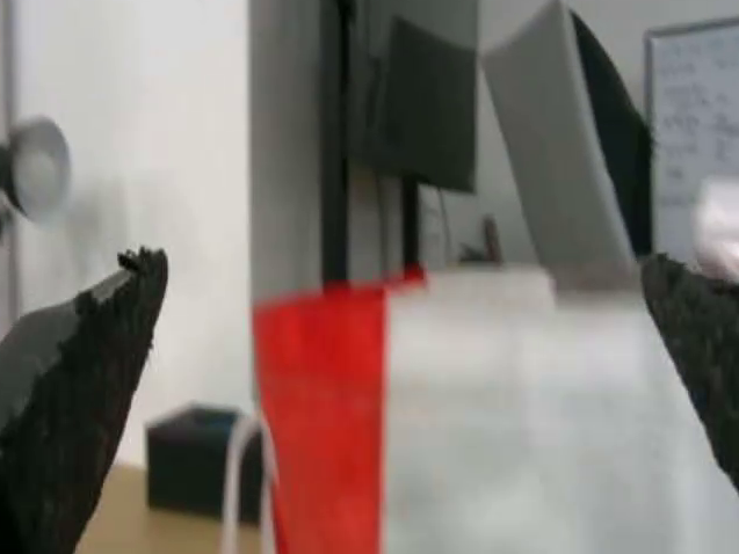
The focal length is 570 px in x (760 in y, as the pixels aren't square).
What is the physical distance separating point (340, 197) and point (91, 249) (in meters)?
0.47

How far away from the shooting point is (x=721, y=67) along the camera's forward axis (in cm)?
235.9

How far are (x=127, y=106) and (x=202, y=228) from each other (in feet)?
0.74

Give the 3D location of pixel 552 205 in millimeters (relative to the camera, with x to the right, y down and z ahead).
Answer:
(582, -170, 1807)

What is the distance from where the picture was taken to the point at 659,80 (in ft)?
8.01

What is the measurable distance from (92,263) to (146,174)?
17.2 centimetres

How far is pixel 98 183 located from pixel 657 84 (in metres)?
2.30

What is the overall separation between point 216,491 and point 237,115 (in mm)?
442

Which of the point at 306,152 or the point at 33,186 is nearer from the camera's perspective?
the point at 33,186

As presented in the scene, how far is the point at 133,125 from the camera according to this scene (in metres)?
0.98

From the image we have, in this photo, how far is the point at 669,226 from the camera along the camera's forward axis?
2504 mm

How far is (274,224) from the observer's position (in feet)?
3.29

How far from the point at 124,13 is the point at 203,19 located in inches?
6.44

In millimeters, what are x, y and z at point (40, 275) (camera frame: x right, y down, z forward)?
(-629, -2, 1061)

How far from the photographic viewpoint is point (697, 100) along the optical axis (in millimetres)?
2397

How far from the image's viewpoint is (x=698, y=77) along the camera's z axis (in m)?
2.39

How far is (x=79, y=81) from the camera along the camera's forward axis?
1.01 m

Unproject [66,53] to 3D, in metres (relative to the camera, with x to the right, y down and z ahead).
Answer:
(-0.557, -0.308, 1.020)

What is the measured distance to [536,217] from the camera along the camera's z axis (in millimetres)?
1929
